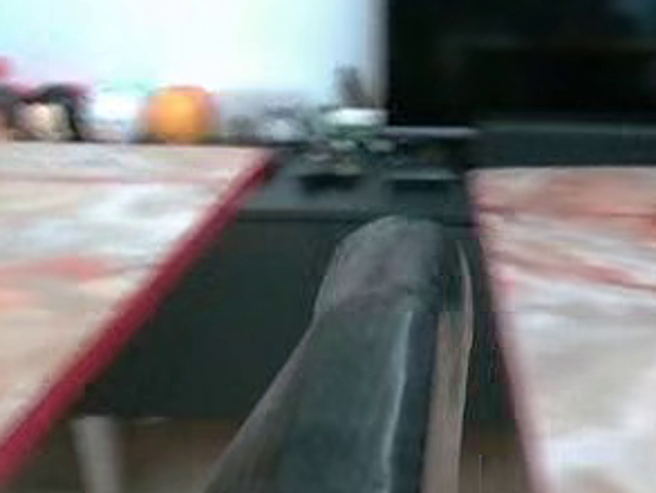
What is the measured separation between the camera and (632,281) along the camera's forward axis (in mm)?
569

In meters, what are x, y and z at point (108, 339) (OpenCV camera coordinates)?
(-0.125, 0.054, 0.546)

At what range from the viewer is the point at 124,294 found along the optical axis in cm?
58.4

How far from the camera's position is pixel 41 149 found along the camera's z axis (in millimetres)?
990

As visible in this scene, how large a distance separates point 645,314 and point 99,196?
0.504 m

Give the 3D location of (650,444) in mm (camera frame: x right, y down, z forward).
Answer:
(143, 88, 380)

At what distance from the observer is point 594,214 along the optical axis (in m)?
0.730

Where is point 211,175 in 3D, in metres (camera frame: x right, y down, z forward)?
(-0.108, -0.067, 0.881)

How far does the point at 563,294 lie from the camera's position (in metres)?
0.555

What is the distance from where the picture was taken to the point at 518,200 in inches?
30.63

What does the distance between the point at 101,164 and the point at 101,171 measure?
0.028 meters

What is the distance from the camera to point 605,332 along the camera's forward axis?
0.497 m

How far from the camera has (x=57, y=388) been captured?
0.481 m

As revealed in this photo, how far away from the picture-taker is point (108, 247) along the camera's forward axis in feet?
2.201
